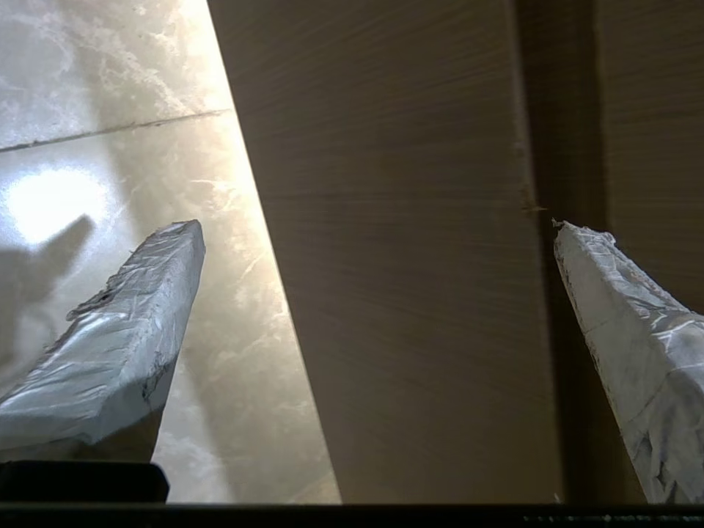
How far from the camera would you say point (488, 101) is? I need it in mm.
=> 186
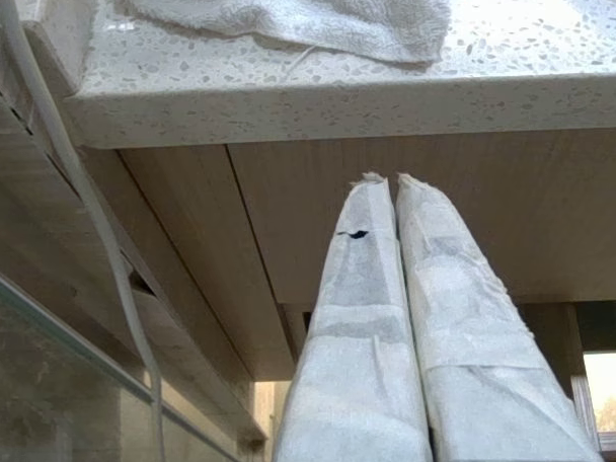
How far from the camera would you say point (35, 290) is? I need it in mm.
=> 315
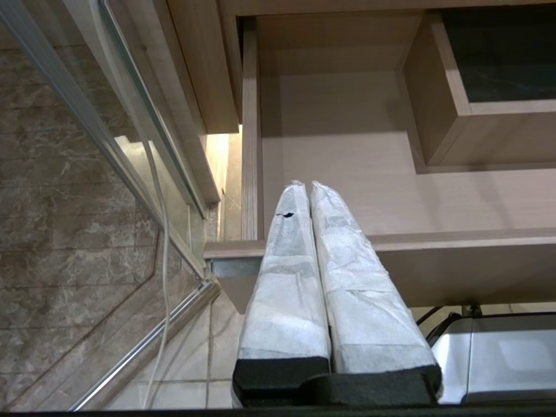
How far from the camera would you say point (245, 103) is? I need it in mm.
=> 463
